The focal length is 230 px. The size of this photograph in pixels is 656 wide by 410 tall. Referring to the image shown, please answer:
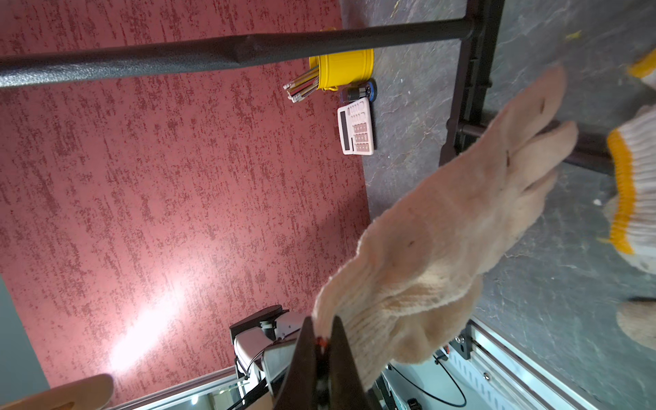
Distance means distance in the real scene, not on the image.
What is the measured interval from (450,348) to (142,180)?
30.65 inches

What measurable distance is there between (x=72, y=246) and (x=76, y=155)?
8.52 inches

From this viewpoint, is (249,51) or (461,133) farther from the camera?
(461,133)

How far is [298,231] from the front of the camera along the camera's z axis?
2.295 feet

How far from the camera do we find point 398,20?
14.56 inches

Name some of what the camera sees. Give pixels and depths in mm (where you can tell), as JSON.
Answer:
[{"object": "red wall", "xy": [149, 329], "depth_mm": 645}, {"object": "glove", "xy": [444, 230]}]

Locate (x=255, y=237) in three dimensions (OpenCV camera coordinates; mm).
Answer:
(-202, 100, 675)

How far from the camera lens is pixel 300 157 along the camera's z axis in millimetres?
674

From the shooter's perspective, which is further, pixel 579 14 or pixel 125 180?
pixel 125 180

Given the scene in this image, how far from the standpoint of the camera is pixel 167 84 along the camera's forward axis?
0.58 metres

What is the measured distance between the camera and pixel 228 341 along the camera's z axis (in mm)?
698

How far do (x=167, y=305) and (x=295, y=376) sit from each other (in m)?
0.76

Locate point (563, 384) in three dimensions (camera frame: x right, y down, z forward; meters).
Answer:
(0.245, 0.175, 0.234)

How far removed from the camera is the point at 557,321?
228mm

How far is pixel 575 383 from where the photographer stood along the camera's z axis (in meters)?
0.22

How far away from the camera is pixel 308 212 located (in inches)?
27.54

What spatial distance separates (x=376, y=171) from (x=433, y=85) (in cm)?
25.8
